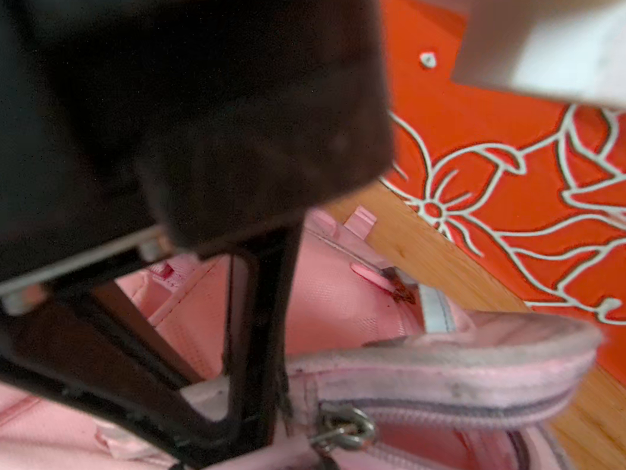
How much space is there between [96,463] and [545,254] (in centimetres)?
54.1

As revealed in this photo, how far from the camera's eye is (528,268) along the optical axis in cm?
53.9

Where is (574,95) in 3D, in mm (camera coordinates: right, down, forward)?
(40, -20, 71)

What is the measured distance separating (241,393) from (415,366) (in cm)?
3.8

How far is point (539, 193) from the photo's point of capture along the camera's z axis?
1.661ft

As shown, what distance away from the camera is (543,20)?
0.071 metres

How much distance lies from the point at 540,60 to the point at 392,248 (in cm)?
39.6

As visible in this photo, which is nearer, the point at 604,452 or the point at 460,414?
the point at 460,414

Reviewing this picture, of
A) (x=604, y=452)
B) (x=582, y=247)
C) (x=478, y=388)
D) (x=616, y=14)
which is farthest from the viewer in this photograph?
(x=582, y=247)

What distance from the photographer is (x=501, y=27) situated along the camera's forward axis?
0.076m

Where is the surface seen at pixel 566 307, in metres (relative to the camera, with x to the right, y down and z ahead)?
(0.299, 0.084, 0.536)

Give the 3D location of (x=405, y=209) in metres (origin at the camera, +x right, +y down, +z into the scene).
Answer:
(0.112, -0.029, 0.538)

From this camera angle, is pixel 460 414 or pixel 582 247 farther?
pixel 582 247

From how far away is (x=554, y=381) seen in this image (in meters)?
0.091

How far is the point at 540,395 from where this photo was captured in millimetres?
91

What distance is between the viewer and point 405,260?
0.461 m

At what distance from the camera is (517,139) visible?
1.632ft

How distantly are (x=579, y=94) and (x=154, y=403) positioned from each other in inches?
3.59

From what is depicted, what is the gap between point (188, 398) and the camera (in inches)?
3.69

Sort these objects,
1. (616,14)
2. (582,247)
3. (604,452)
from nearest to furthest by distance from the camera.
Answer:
1. (616,14)
2. (604,452)
3. (582,247)

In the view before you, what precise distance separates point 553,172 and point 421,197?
5.61 inches

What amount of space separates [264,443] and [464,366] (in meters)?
0.046

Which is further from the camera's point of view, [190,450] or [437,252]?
[437,252]
